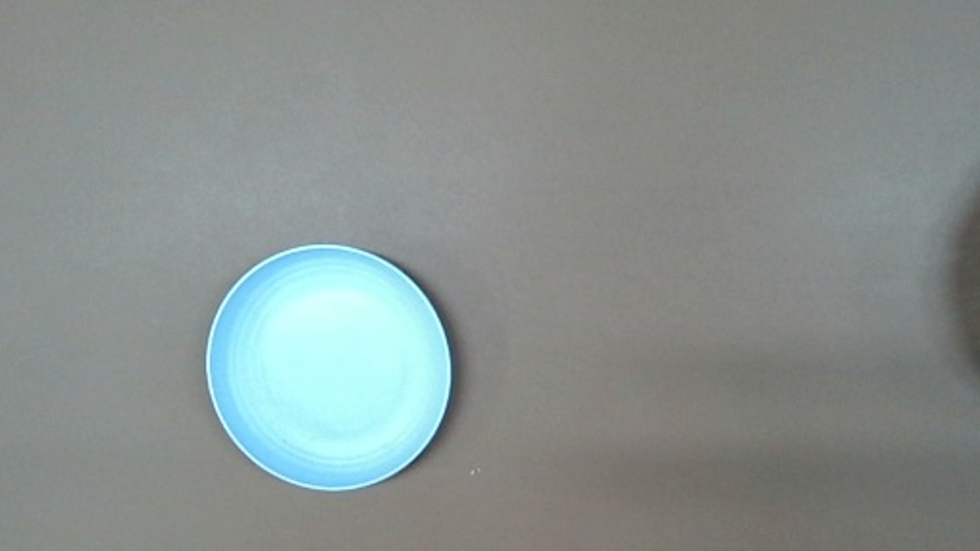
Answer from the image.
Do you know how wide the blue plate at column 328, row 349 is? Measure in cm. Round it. 20 cm
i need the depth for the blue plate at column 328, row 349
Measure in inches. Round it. 24 in
